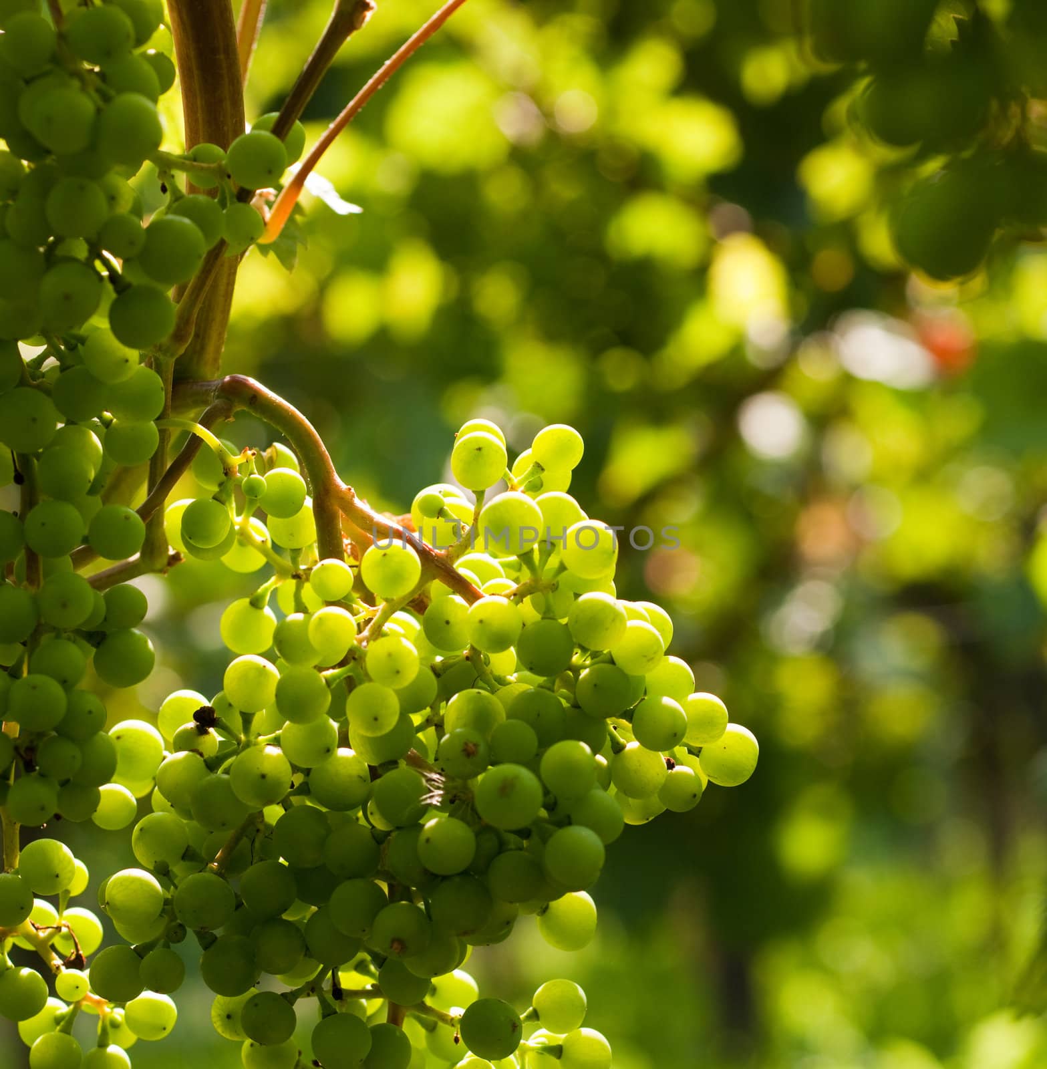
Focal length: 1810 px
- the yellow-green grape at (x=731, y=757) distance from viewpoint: 0.38 m
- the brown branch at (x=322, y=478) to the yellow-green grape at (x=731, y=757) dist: 0.10 m
